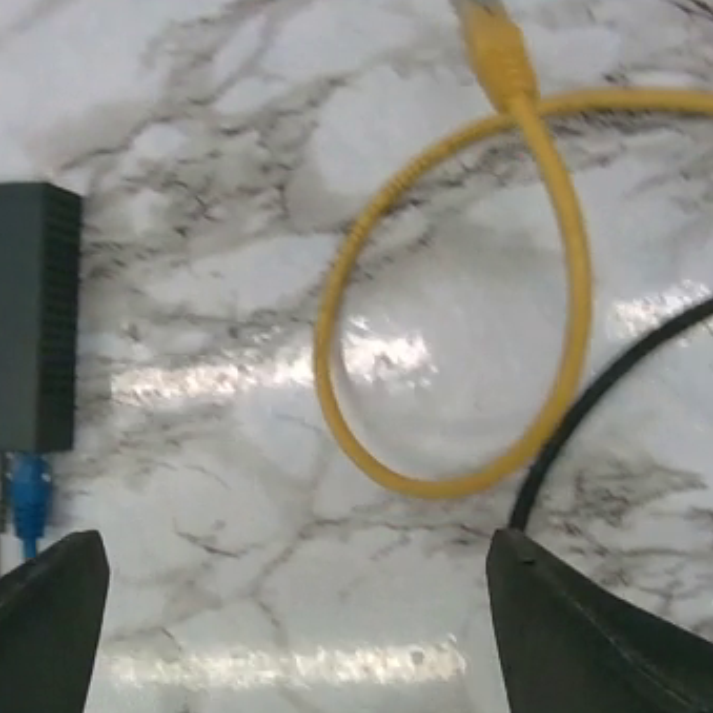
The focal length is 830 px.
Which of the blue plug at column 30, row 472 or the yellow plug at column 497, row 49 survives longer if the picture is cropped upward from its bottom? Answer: the yellow plug
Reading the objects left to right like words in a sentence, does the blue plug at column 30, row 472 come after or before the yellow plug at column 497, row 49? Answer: before
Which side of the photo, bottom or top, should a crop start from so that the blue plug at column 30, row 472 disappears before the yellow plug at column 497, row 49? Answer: bottom
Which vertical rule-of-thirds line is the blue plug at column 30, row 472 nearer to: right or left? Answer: left
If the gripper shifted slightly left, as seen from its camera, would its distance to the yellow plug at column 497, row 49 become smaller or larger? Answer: larger
